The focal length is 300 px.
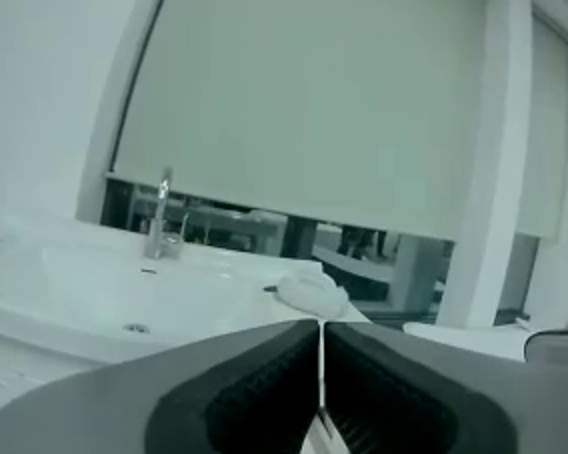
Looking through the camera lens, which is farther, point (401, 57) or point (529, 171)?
point (529, 171)

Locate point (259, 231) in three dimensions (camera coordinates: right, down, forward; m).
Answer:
(-0.142, 0.024, 1.725)

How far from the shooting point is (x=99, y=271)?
740 millimetres

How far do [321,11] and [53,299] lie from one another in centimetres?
131.5

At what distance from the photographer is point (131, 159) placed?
98.8cm

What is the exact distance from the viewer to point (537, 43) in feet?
4.43

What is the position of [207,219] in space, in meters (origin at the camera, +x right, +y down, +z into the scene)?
(-0.432, -0.040, 1.691)

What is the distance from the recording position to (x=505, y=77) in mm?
1144

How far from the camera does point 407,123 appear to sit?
1.19m

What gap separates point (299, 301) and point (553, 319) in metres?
2.06

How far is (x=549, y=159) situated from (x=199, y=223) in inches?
87.57

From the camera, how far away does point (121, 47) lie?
774 millimetres

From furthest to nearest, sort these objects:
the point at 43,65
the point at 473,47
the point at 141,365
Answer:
the point at 473,47, the point at 43,65, the point at 141,365

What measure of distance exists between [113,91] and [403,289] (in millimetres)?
1742

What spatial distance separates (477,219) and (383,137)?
0.63 m

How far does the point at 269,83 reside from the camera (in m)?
1.04

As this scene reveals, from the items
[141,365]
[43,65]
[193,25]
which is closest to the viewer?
[141,365]

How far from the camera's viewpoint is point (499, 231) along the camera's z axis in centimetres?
123.5

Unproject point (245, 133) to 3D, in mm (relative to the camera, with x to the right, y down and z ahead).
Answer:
(-145, -337, 1054)

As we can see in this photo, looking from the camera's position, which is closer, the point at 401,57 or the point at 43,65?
the point at 43,65

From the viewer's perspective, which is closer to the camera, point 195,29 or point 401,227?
point 195,29

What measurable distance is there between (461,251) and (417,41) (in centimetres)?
104.4

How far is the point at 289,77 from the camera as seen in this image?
104.7 cm
